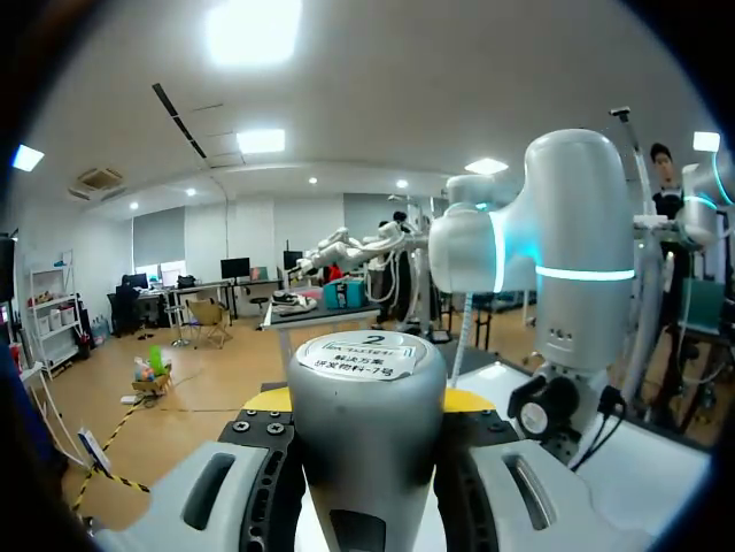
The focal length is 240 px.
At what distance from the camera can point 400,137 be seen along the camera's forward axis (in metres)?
2.83

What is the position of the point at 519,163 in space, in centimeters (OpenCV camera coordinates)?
(251.2, -207.6, 325.3)

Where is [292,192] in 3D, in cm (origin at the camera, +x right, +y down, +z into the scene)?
(-167.9, -190.4, 459.0)

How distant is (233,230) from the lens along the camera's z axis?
4.25m

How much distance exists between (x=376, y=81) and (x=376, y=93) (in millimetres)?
207

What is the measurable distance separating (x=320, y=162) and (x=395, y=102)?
1.79 m

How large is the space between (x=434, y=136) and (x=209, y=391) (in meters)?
3.92

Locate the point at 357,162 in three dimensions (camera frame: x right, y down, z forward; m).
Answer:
(-0.261, -2.024, 3.680)

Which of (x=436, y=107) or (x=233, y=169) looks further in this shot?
(x=233, y=169)

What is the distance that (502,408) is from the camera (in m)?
0.41

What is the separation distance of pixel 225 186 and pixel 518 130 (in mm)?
4684

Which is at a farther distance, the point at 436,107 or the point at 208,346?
the point at 208,346

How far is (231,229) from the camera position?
4.23 meters

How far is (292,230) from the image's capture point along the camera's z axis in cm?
468.2

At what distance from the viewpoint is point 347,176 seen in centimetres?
405.2

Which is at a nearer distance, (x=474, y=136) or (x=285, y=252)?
(x=474, y=136)

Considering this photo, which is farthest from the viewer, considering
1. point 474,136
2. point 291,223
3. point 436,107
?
point 291,223

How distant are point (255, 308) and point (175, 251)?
89.75 inches

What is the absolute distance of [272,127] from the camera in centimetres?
219.9

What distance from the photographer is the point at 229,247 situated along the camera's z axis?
425.2 cm

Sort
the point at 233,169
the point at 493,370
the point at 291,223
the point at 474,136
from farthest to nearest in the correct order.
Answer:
the point at 291,223 > the point at 233,169 > the point at 474,136 > the point at 493,370

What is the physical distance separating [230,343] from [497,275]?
3655 mm

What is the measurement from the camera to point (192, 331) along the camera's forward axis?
3.38 m
